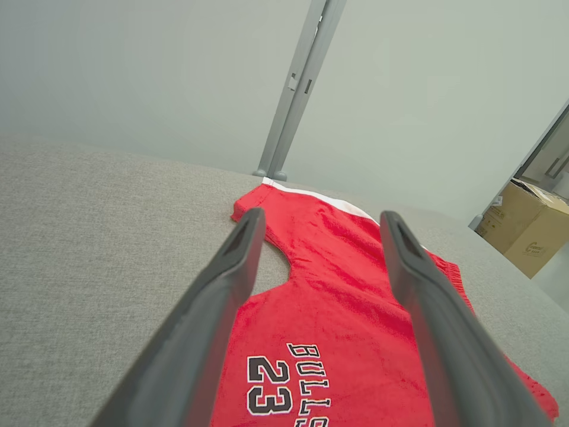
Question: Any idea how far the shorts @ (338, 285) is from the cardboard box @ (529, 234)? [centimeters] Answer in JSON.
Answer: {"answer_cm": 101.1}

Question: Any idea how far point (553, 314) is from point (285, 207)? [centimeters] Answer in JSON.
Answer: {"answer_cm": 43.8}

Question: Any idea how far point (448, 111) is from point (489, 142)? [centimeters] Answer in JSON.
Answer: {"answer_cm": 20.3}

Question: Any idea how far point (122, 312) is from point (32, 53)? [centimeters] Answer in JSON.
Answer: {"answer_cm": 47.3}

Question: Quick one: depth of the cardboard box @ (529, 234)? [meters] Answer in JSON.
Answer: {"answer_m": 0.897}

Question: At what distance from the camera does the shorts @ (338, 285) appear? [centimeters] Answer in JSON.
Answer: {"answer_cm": 26.3}

